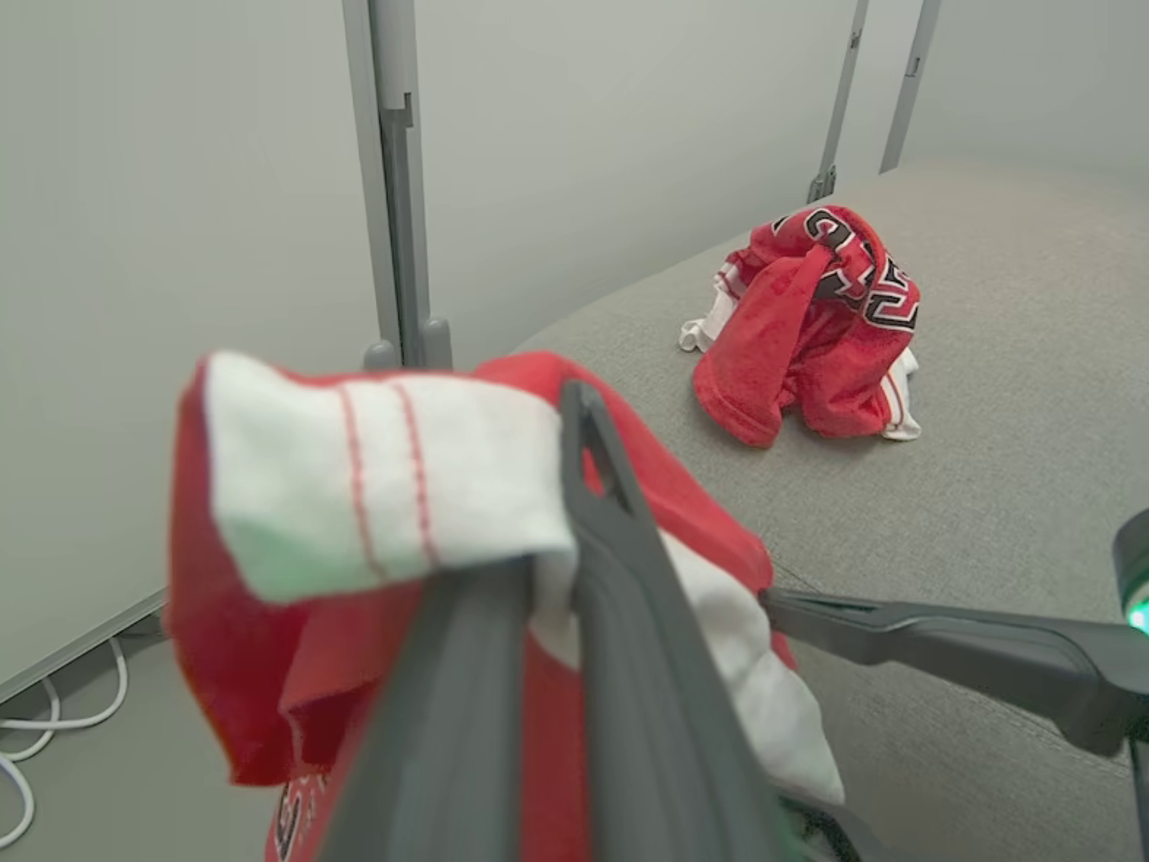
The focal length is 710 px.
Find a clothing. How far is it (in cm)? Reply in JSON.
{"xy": [805, 328], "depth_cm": 46.7}
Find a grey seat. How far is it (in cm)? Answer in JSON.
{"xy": [1116, 387], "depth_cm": 51.4}
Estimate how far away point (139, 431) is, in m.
0.62
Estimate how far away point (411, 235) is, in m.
0.77
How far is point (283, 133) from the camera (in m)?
0.62
